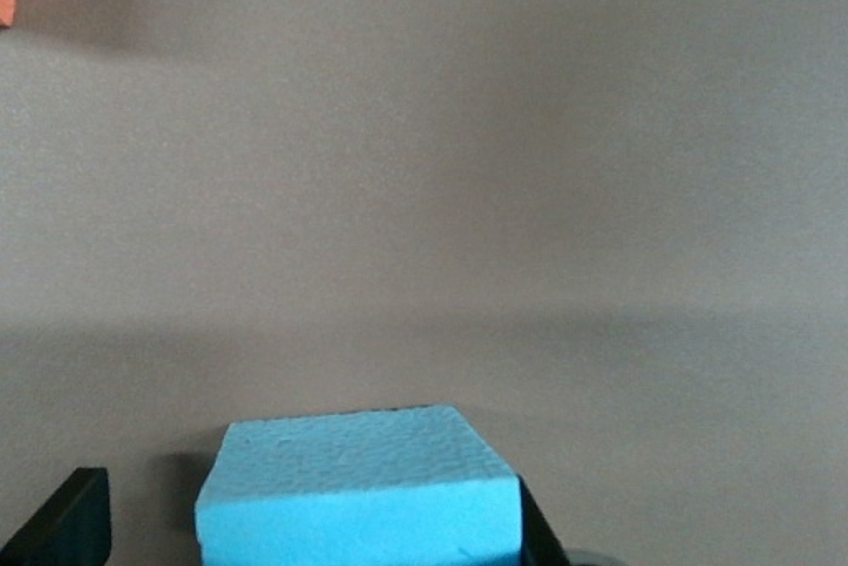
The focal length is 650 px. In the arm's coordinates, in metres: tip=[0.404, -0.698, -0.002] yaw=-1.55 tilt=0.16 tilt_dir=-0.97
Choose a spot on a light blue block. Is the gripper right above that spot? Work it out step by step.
Light blue block: at (362, 533)
Spot straight below the gripper: (299, 505)
Offset right in the image ≈ 0.007 m
Offset up in the image ≈ 0.014 m, after correcting for the viewing angle (in raw pixels, the point is below the landing spot)
Image right, in the arm's axes = (cos(yaw), sin(yaw)) = (cos(-1.55), sin(-1.55)) = (0.021, -1.000)
Image up, in the arm's axes = (-sin(yaw), cos(yaw)) = (1.000, 0.021)
Move = offset right * image right + offset up * image up = 0.007 * (0.021, -1.000) + 0.014 * (1.000, 0.021) = (0.014, -0.007) m
Target = tip + move = (0.404, -0.698) + (0.014, -0.007) = (0.418, -0.705) m
Distance to move = sqrt(0.014^2 + (-0.007)^2) = 0.016 m
Lined up (within 0.02 m)? 0.016 < 0.02, so yes
